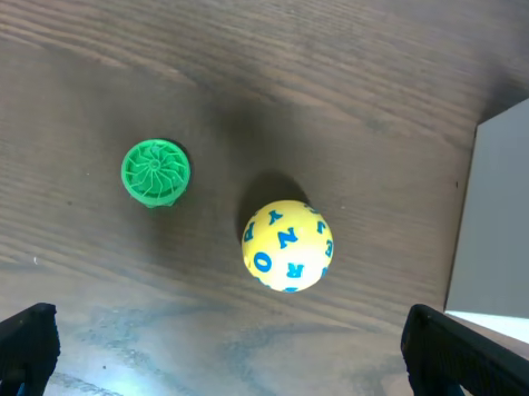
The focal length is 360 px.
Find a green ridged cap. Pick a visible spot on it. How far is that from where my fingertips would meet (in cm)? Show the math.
Where the fingertips would meet: at (222, 324), depth ≈ 9.5 cm
Green ridged cap: at (155, 172), depth ≈ 27.4 cm
Ahead = object depth - fingertip depth = 27.4 - 9.5 = 17.9 cm
Right of the fingertips ≈ -5.2 cm
Down from the fingertips ≈ -5.1 cm
Distance = √(ahead² + right² + down²) = √(17.9² + (-5.2)² + (-5.1)²) = 19.3 cm
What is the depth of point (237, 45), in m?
0.340
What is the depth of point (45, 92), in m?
0.305
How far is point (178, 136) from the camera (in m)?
0.311
